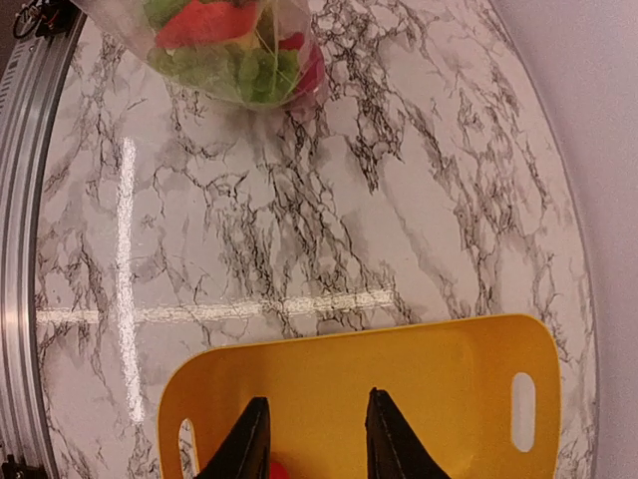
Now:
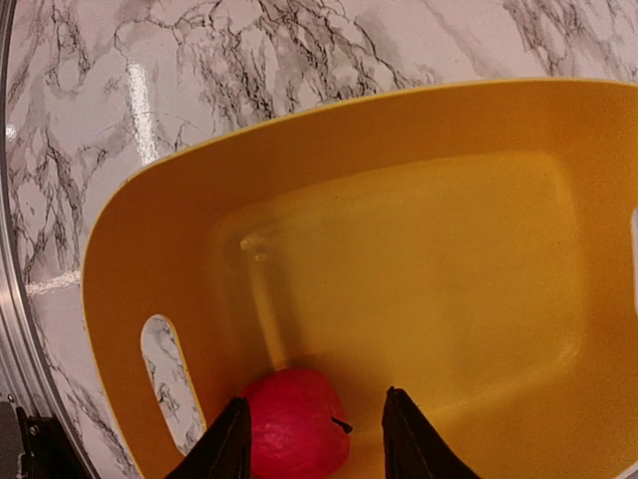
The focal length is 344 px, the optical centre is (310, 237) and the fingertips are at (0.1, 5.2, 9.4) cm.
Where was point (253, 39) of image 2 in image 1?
[265, 220]
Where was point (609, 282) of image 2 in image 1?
[496, 419]
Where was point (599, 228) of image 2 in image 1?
[493, 384]
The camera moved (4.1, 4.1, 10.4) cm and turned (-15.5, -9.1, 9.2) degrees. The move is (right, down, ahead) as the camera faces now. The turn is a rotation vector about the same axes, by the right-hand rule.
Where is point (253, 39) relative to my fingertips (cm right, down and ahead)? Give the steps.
Same point in image 1: (265, 220)
Lens distortion: too large to triangulate
Depth: about 22.4 cm
Right of the camera: about -4.2 cm
Down from the camera: about -14.6 cm
Offset = (right, down, depth) - fingertips = (-4.2, -14.6, 22.4) - (0.1, 5.2, 9.4) = (-4.3, -19.8, 13.0) cm
Between the fingers? no
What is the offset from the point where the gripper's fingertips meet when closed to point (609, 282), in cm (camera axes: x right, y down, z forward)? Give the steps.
Same point in image 1: (496, 419)
Lens distortion: too large to triangulate
Depth: about 18.2 cm
Right of the camera: about 21.7 cm
Down from the camera: about 3.3 cm
Offset = (right, down, depth) - fingertips = (21.7, 3.3, 18.2) - (0.1, 5.2, 9.4) = (21.6, -1.9, 8.8) cm
Between the fingers? no
